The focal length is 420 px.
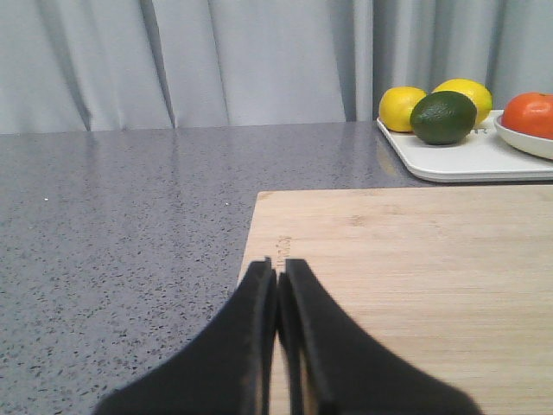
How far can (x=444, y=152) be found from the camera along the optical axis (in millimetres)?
503

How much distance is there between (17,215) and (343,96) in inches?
18.78

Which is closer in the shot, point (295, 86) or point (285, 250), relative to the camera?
point (285, 250)

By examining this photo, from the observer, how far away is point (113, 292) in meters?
0.28

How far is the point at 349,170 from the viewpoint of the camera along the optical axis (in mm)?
468

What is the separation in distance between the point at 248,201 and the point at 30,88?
1.544 feet

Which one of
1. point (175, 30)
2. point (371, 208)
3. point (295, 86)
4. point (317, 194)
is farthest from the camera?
point (295, 86)

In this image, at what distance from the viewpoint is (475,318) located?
0.21m

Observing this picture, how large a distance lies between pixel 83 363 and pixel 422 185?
1.076 ft

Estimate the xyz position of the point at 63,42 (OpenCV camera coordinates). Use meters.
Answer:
(-0.318, -0.217, 0.637)

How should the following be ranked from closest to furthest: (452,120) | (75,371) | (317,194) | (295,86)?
(75,371) < (317,194) < (452,120) < (295,86)

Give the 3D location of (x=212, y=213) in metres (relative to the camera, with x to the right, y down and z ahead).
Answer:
(-0.058, 0.023, 0.379)

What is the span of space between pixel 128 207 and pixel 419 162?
0.31 metres

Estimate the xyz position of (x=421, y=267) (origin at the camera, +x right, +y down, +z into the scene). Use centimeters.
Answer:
(8.7, 4.8, 25.7)

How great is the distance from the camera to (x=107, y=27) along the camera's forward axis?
0.62 metres

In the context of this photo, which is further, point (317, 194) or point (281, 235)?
point (317, 194)

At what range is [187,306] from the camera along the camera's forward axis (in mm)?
257

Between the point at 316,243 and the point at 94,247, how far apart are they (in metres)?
0.17

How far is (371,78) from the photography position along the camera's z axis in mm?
668

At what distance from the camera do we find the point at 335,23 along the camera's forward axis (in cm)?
63.0

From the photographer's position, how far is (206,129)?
68.5cm

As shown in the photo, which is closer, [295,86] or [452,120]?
[452,120]

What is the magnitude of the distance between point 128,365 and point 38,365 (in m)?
0.05
